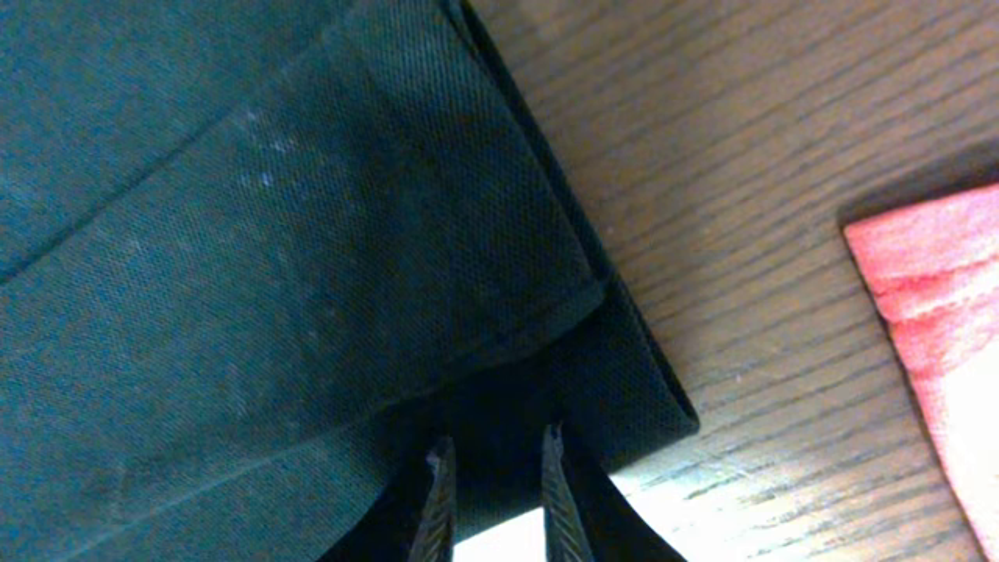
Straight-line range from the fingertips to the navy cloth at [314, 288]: 5.0 centimeters.
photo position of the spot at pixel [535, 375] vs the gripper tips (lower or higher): Higher.
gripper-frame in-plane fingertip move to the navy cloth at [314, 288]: Left by 3.7 centimeters, then up by 2.6 centimeters.
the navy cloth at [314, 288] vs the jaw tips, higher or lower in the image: Higher.
